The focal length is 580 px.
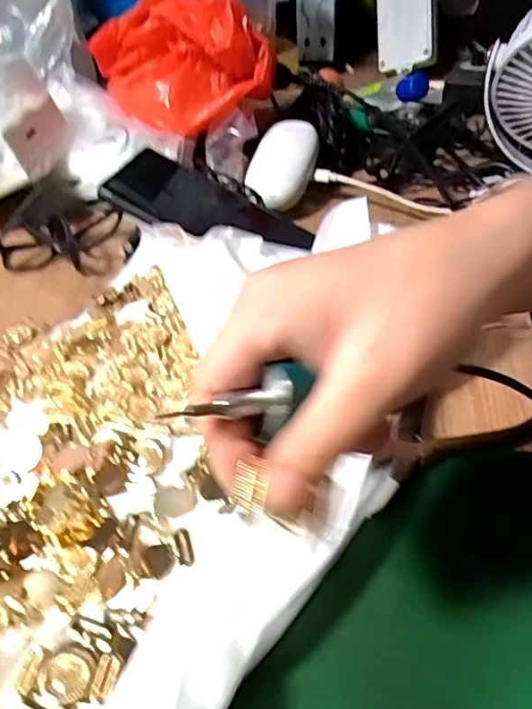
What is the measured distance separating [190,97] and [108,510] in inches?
15.84

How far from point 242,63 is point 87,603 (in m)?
0.44

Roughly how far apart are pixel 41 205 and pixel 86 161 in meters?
0.06

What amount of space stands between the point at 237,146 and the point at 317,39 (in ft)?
0.93

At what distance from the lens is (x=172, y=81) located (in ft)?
1.76

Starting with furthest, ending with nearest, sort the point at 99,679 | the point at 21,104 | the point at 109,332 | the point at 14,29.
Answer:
the point at 14,29
the point at 21,104
the point at 109,332
the point at 99,679

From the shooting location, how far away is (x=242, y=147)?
1.817 feet

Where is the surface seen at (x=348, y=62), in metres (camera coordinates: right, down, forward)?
(0.108, -0.384, 0.765)

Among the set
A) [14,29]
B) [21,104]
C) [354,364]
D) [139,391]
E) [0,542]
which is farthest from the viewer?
[14,29]

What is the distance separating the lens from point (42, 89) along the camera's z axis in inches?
20.05

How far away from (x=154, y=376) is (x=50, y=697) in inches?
7.29

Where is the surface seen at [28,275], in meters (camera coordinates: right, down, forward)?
(-0.203, -0.067, 0.492)

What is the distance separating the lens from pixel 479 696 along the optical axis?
0.25 metres

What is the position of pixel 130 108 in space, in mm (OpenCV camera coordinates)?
(-134, -242, 570)

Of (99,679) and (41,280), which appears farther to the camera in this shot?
(41,280)

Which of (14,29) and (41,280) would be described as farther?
(14,29)

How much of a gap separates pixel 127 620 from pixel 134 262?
288mm

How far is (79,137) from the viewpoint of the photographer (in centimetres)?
53.2

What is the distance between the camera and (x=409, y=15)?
694 mm

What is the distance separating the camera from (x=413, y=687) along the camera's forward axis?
0.25 metres

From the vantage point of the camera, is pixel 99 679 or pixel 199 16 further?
pixel 199 16

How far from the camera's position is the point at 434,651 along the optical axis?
26.2 cm

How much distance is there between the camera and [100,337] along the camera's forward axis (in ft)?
1.32
